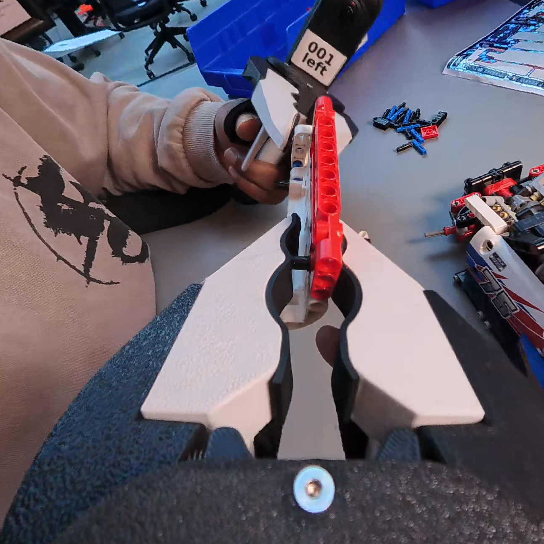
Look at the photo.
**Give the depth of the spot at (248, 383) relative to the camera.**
0.071m or so.

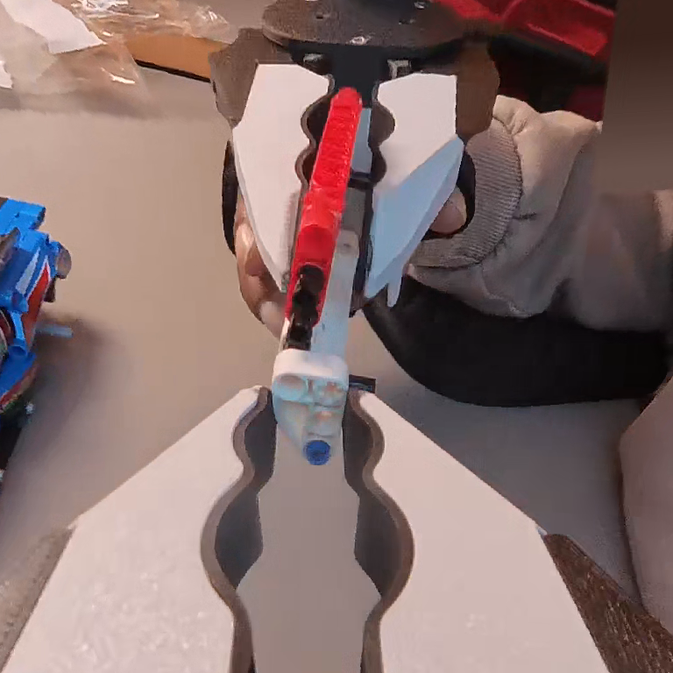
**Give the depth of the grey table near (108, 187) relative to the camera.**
0.476m or so.

